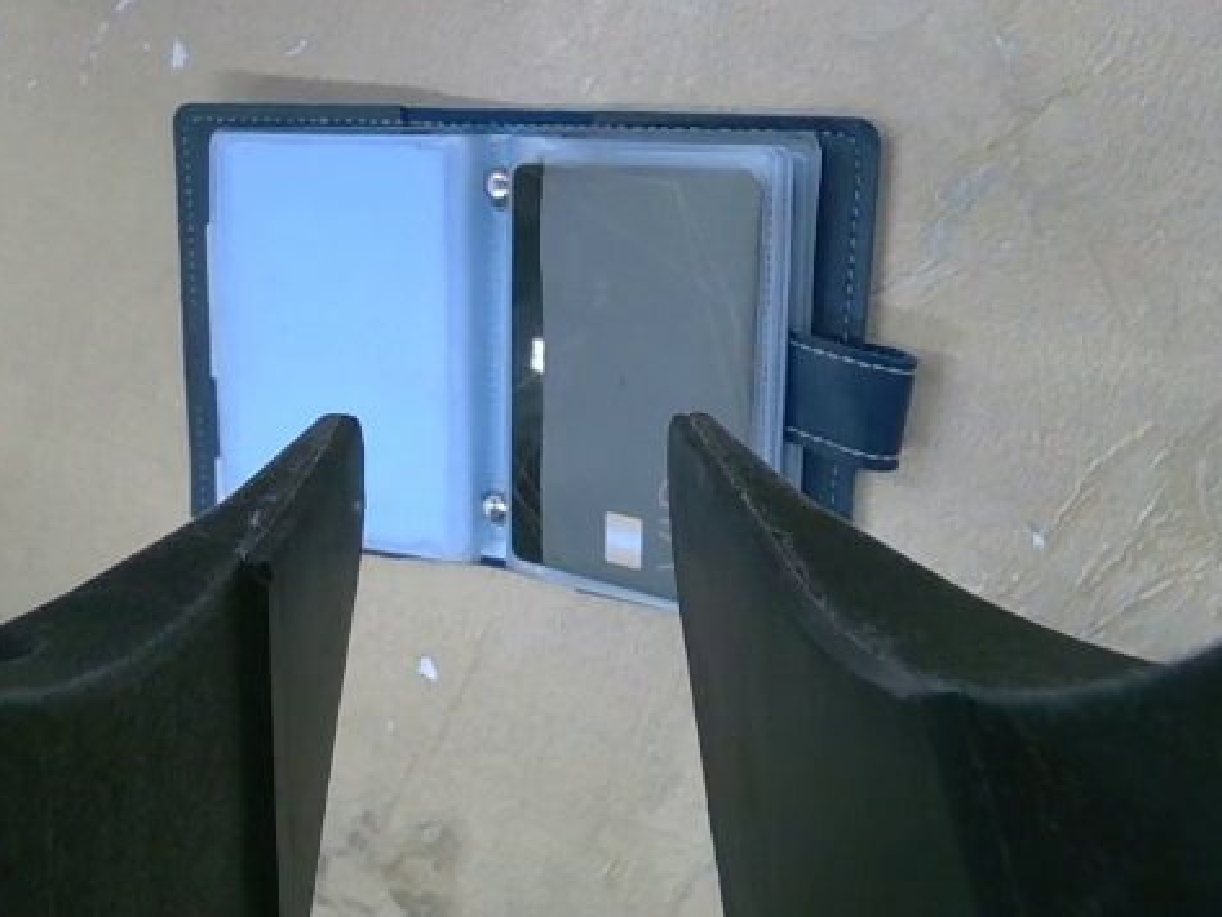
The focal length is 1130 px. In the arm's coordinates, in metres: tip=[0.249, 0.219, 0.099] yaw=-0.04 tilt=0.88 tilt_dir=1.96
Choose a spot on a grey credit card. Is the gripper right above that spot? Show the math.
Grey credit card: pixel (652, 231)
Going straight down, the gripper lands at: (687, 362)
Offset right in the image ≈ -0.007 m
Offset up in the image ≈ 0.025 m
Image right, in the arm's axes = (cos(yaw), sin(yaw)) = (cos(-0.04), sin(-0.04)) = (0.999, -0.040)
Image up, in the arm's axes = (-sin(yaw), cos(yaw)) = (0.040, 0.999)
Move = offset right * image right + offset up * image up = -0.007 * (0.999, -0.040) + 0.025 * (0.040, 0.999) = (-0.006, 0.025) m
New position = tip + move = (0.249, 0.219) + (-0.006, 0.025) = (0.243, 0.244) m
Length of the move = sqrt((-0.006)^2 + 0.025^2) = 0.026 m
Lined up (within 0.02 m)? 0.026 >= 0.02, so no
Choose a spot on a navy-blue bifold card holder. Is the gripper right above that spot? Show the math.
Navy-blue bifold card holder: pixel (515, 282)
Going straight down, the gripper lands at: (687, 362)
Offset right in the image ≈ -0.039 m
Offset up in the image ≈ 0.014 m
Image right, in the arm's axes = (cos(yaw), sin(yaw)) = (cos(-0.04), sin(-0.04)) = (0.999, -0.040)
Image up, in the arm's axes = (-sin(yaw), cos(yaw)) = (0.040, 0.999)
Move = offset right * image right + offset up * image up = -0.039 * (0.999, -0.040) + 0.014 * (0.040, 0.999) = (-0.038, 0.016) m
New position = tip + move = (0.249, 0.219) + (-0.038, 0.016) = (0.211, 0.235) m
Length of the move = sqrt((-0.038)^2 + 0.016^2) = 0.041 m
Lined up (within 0.02 m)? 0.041 >= 0.02, so no
